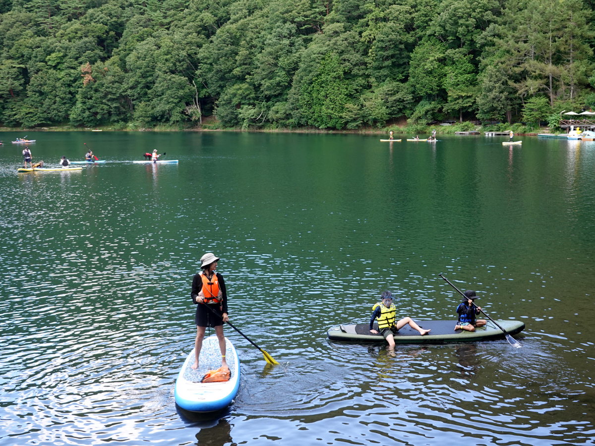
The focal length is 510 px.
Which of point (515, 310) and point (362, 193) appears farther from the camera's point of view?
point (362, 193)

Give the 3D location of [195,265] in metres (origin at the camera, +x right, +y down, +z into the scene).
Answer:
(-3.99, 1.68, 19.91)

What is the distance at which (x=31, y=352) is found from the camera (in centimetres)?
1317

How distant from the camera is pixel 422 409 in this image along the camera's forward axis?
10.5m

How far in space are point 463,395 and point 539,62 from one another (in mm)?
72223

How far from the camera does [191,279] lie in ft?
60.4

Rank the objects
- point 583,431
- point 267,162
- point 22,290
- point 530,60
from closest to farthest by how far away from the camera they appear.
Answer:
point 583,431
point 22,290
point 267,162
point 530,60

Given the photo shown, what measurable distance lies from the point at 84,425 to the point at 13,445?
49.0 inches

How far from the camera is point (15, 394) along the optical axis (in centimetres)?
1120

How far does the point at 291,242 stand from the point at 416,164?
2616cm

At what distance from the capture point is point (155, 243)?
23312 mm

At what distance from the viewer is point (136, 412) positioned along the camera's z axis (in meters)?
10.4

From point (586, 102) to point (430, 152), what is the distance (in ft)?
90.3

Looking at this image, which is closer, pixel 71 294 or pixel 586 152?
pixel 71 294

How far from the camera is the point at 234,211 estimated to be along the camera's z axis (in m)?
29.8

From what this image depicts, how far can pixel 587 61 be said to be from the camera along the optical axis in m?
67.5

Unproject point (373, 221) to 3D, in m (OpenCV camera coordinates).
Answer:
(3.92, -0.06, 26.38)

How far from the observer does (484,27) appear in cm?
7869

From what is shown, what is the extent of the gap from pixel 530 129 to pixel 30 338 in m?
73.8

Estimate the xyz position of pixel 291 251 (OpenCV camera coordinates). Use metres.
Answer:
(-0.24, 1.24, 21.70)

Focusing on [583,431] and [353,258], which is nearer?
[583,431]

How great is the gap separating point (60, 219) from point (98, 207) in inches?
134

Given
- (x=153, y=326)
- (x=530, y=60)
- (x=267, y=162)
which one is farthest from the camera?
(x=530, y=60)
